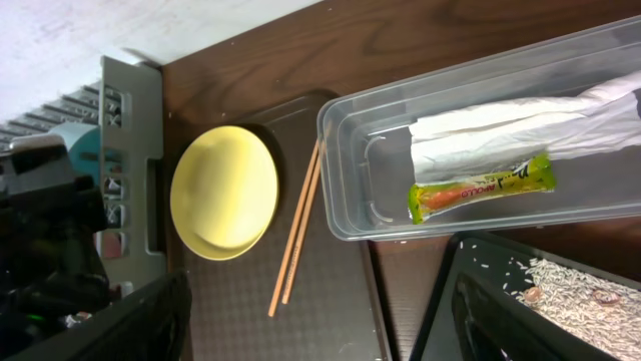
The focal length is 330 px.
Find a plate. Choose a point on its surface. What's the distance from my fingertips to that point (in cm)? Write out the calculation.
Where the fingertips would meet: pixel (316, 298), depth ≈ 9.5 cm
Plate: pixel (223, 199), depth ≈ 46.8 cm
Ahead = object depth - fingertip depth = 46.8 - 9.5 = 37.3 cm
Right of the fingertips ≈ -13.4 cm
Down from the fingertips ≈ -0.6 cm
Total distance = √(ahead² + right² + down²) = √(37.3² + (-13.4)² + (-0.6)²) = 39.6 cm
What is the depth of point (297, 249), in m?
0.408
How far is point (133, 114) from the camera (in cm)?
50.0
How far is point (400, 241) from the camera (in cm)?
36.6
